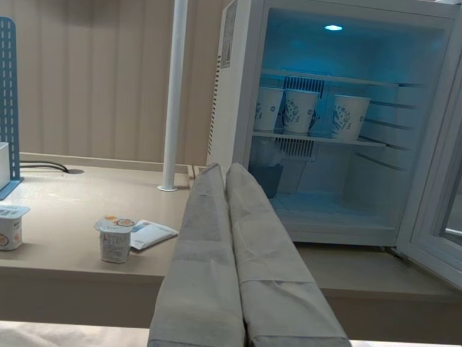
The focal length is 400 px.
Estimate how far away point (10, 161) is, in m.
0.995
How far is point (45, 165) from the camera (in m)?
1.171
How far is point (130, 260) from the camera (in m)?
0.662
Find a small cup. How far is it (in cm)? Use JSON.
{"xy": [113, 226], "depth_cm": 64.1}
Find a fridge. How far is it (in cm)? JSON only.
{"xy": [395, 104], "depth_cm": 79.0}
